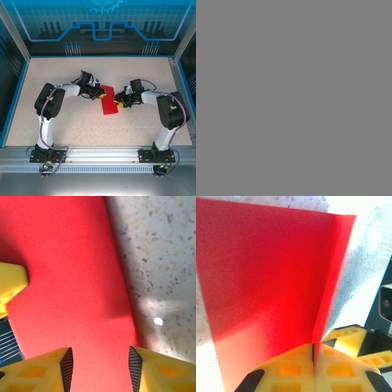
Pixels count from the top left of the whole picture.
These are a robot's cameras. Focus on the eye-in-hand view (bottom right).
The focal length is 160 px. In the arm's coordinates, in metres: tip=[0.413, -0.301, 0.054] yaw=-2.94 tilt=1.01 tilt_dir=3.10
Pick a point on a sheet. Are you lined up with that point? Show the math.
Sheet: pixel (263, 277)
Where the gripper would land if lowered vertically: (268, 324)
Offset right in the picture ~ 0.005 m (measured in the arm's xy plane; from this camera angle, the point appears left of the landing spot)
Offset up in the picture ~ 0.036 m
Picture right, in the arm's axes = (cos(yaw), sin(yaw)) = (cos(-2.94), sin(-2.94)) = (-0.980, -0.200)
Picture up, in the arm's axes = (-sin(yaw), cos(yaw)) = (0.200, -0.980)
Move = offset right * picture right + offset up * picture up = 0.005 * (-0.980, -0.200) + 0.036 * (0.200, -0.980) = (0.002, -0.036) m
New position = tip + move = (0.413, -0.301) + (0.002, -0.036) = (0.415, -0.337) m
Distance to move = sqrt(0.002**2 + (-0.036)**2) = 0.036 m
Lined up (within 0.02 m)? 0.036 >= 0.02, so no
